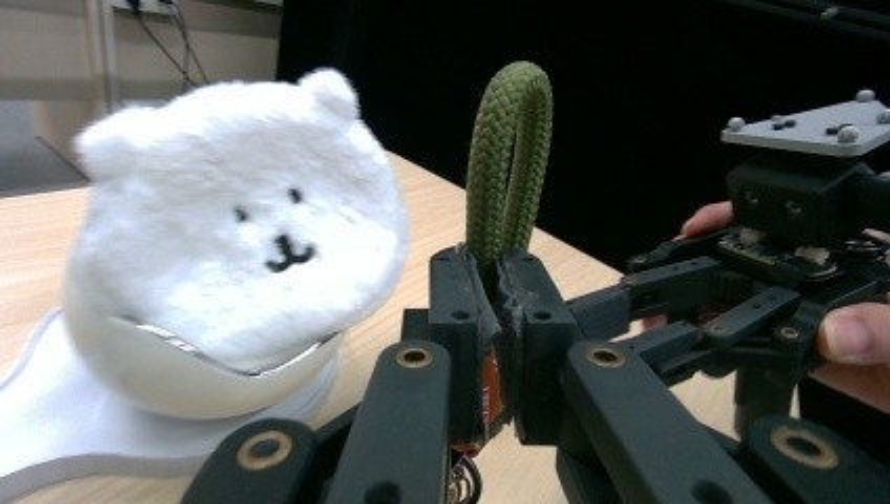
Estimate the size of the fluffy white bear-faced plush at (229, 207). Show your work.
Physical span ≈ 12.4 cm
Edges: (213, 84), (252, 367)
Apparent span = √((252 − 213)² + (367 − 84)²) = 286 px
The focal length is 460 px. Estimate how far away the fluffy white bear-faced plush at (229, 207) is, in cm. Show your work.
Distance = focal length × physical span ÷ apparent span = 460 × 12.4 ÷ 286 = 19.9 cm
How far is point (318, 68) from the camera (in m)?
1.386
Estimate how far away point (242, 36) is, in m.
1.572
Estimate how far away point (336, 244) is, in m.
0.233
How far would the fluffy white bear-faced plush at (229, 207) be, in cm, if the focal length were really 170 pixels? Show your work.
Distance = focal length × physical span ÷ apparent span = 170 × 12.4 ÷ 286 = 7.4 cm
